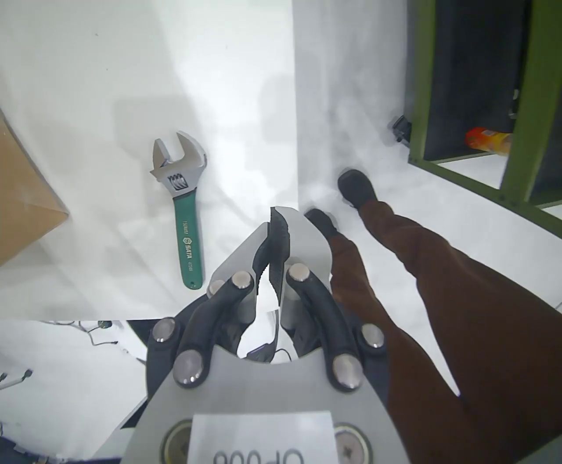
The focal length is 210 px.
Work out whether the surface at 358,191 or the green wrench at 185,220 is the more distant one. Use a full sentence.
When the surface at 358,191 and the green wrench at 185,220 are compared by camera distance, the farther is the surface at 358,191.

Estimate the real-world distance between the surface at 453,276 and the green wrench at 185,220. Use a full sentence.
The segment joining the surface at 453,276 and the green wrench at 185,220 has a length of 50.5 cm.

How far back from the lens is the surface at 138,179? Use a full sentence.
In this image, the depth of the surface at 138,179 is roughly 16.7 cm.

